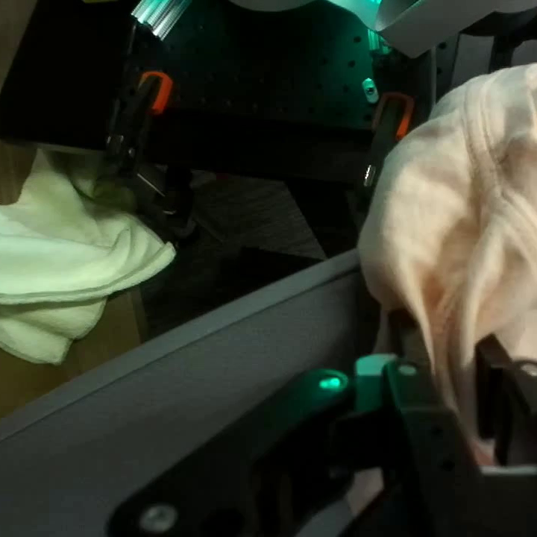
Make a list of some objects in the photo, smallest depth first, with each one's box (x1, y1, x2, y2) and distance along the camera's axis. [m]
orange black clamp: [372, 92, 415, 142]; 0.458 m
orange black clamp: [139, 71, 173, 116]; 0.503 m

